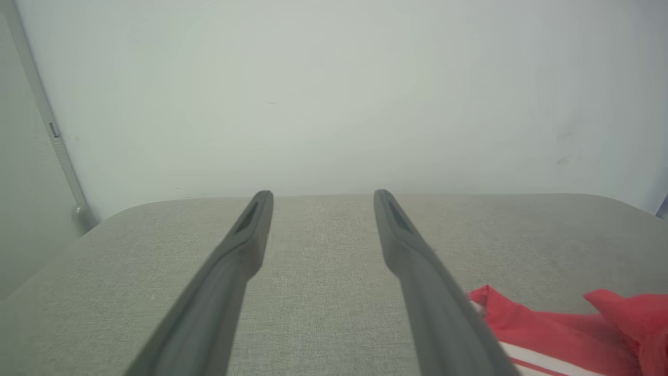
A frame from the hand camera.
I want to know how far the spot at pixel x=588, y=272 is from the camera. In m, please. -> 0.313 m
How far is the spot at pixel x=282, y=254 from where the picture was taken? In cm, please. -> 34.0 cm
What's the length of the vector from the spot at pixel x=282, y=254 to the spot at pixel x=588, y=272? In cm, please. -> 39.7 cm
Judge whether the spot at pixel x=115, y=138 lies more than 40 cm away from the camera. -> yep
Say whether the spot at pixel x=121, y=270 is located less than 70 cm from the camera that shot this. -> yep
